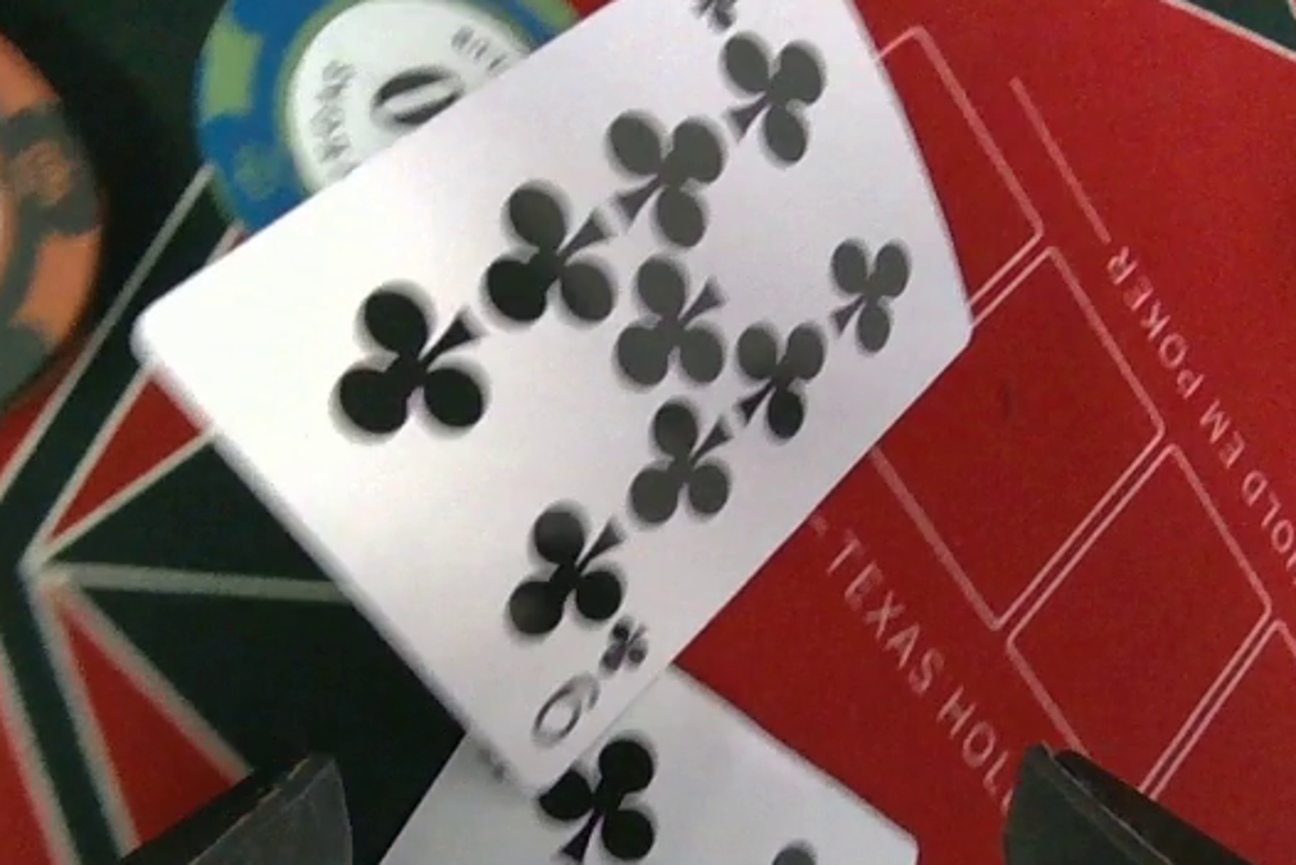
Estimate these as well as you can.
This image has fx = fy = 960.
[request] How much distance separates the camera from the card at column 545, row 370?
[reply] The card at column 545, row 370 appears at a camera distance of 10 centimetres.
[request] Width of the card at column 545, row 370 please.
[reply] The breadth of the card at column 545, row 370 is about 6 centimetres.
